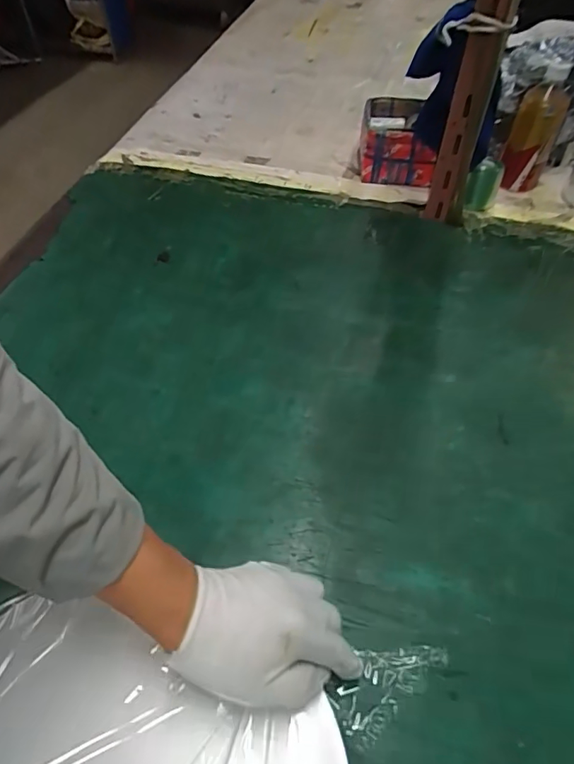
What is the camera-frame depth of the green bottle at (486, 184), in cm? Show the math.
Edge pixels: (491, 157), (473, 212)
Real size parallel to the image plane ~ 8.7 cm
Size in the image = sqrt((491 - 473)**2 + (212 - 157)**2) = 58 px
Focal length ~ 490 px
Distance = focal length * real size / size in the image = 490 * 8.7 / 58 = 73.5 cm
